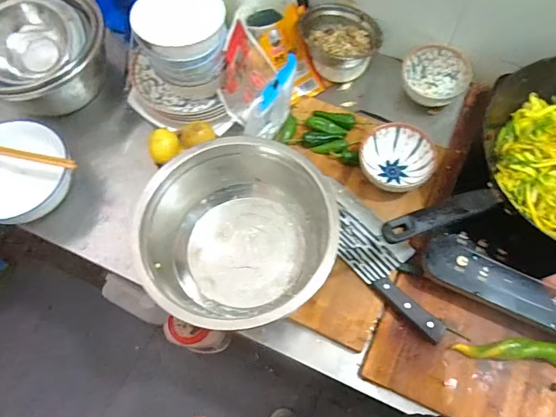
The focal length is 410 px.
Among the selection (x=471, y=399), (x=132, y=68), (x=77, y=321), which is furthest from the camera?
(x=77, y=321)

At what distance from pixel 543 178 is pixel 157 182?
1.784 feet

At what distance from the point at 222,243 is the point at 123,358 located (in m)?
0.93

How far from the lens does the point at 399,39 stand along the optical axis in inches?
32.04

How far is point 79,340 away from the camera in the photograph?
1398mm

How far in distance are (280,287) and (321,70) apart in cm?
42.5

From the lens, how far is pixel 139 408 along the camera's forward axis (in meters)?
1.27

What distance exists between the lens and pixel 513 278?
540 millimetres

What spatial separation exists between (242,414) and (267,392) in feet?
0.32

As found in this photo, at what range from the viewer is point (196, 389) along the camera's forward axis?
1.27m

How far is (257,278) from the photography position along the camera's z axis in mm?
619

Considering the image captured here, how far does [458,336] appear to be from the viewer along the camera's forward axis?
1.853ft

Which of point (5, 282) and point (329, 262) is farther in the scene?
point (5, 282)

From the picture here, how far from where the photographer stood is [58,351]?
1399 millimetres

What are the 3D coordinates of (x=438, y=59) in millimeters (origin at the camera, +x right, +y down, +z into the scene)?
(300, -274, 760)

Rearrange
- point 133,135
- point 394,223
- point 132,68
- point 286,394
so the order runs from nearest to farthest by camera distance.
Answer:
point 394,223 → point 132,68 → point 133,135 → point 286,394

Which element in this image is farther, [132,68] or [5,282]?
[5,282]

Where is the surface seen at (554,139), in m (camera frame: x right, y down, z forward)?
(0.403, -0.100, 0.578)

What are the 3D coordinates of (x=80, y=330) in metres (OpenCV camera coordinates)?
(-0.670, 0.419, 1.408)

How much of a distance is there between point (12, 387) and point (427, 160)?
4.912 ft

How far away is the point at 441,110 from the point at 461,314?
0.37m

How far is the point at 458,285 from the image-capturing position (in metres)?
0.54

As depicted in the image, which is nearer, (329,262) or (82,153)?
(329,262)
